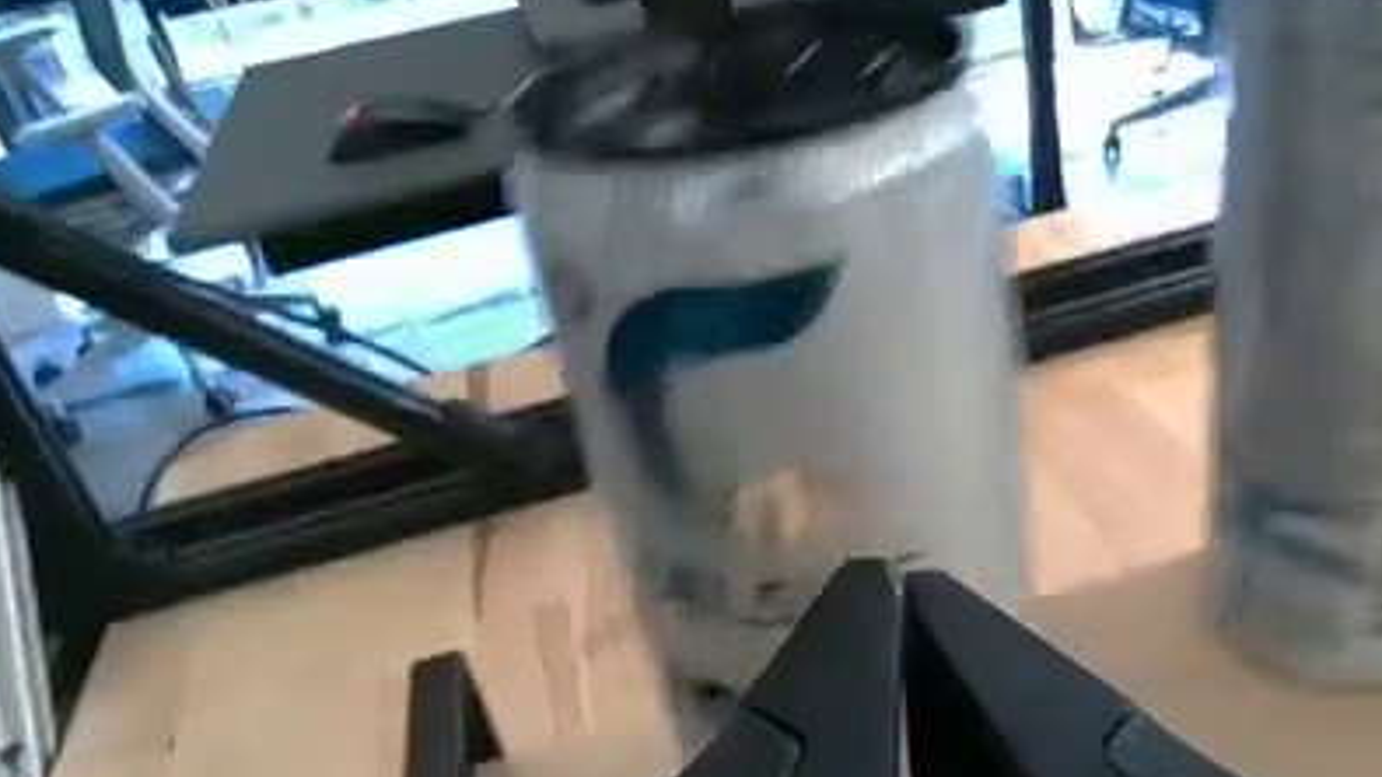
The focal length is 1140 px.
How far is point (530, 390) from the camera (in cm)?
71.9
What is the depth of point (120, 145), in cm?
248.7
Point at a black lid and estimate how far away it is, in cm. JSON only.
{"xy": [659, 99], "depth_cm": 12.5}
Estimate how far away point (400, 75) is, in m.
1.209
